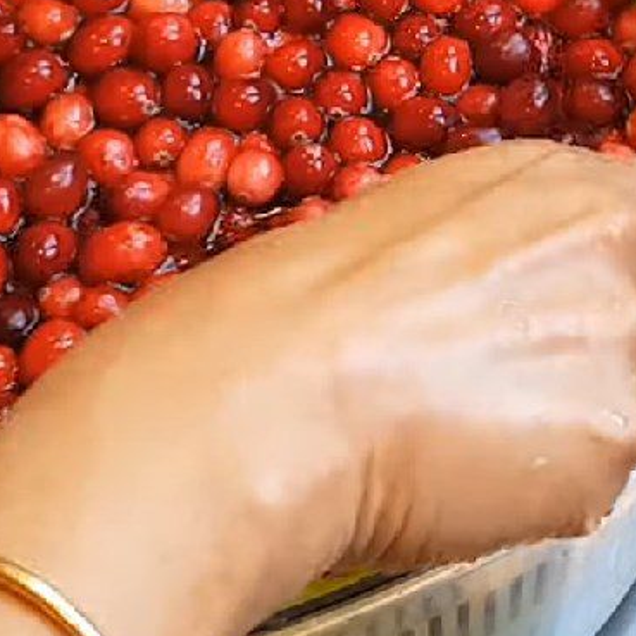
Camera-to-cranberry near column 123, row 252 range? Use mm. 526 millimetres, roughly.
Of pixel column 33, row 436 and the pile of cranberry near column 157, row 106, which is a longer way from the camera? The pile of cranberry near column 157, row 106, it's more distant.
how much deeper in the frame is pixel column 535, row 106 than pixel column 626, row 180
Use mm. Around 137 millimetres deeper.
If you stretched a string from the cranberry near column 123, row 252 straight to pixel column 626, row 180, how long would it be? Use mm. ~156 millimetres
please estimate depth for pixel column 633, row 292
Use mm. That's 390 millimetres.
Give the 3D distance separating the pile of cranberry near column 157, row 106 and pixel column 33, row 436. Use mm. Estimated: 194 millimetres.
